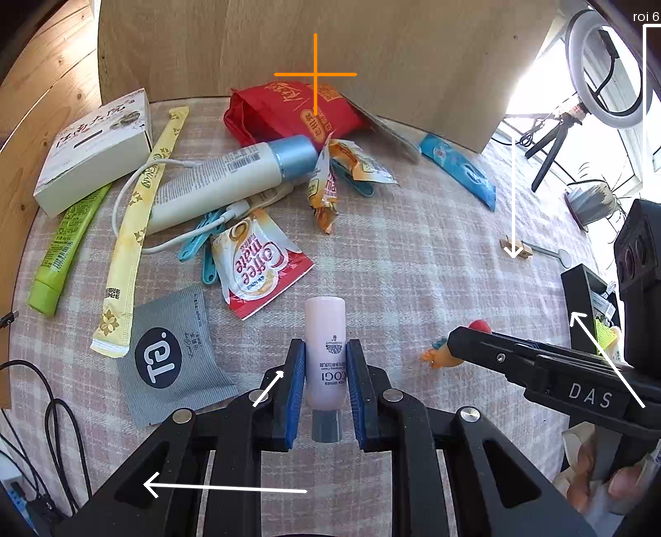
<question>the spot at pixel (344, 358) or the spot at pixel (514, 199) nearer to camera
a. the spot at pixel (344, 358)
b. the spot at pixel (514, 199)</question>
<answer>a. the spot at pixel (344, 358)</answer>
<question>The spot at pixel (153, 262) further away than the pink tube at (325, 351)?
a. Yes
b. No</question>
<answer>a. Yes</answer>
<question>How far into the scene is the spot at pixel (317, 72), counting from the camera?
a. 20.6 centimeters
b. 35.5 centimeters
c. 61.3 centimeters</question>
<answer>a. 20.6 centimeters</answer>
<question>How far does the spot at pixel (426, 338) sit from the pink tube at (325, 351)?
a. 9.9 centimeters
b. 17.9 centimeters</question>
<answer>a. 9.9 centimeters</answer>
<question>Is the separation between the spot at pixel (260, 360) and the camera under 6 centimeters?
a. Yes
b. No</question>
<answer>b. No</answer>
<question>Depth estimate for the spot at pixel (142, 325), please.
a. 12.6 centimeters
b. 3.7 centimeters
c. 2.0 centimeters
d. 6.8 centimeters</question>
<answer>a. 12.6 centimeters</answer>
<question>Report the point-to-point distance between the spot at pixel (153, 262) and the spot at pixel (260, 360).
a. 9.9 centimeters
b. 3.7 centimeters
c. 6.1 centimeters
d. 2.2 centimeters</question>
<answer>a. 9.9 centimeters</answer>
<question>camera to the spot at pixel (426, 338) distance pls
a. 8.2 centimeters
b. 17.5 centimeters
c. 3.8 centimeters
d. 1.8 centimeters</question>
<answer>b. 17.5 centimeters</answer>
